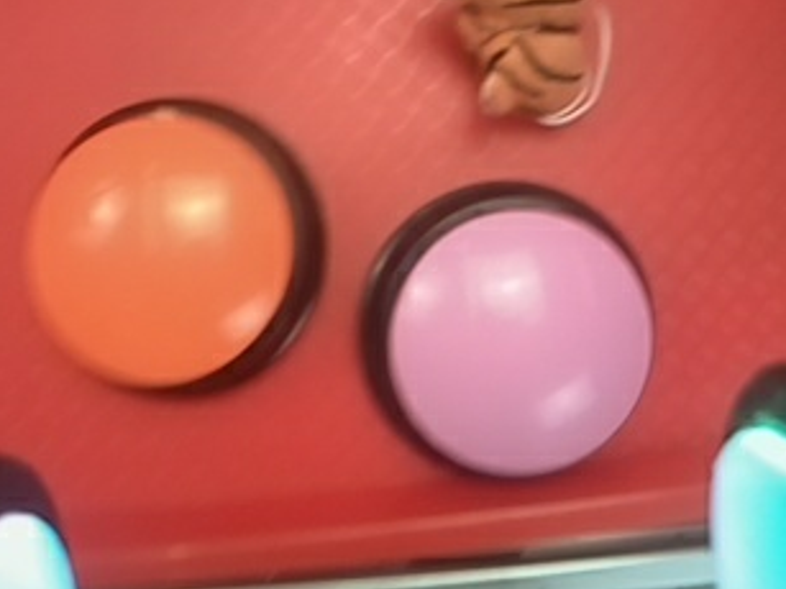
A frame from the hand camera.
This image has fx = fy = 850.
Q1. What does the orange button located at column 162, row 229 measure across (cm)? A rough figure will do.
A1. 7

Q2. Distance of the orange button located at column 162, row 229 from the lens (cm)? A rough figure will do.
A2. 23

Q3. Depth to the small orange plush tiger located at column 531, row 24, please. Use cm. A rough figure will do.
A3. 23

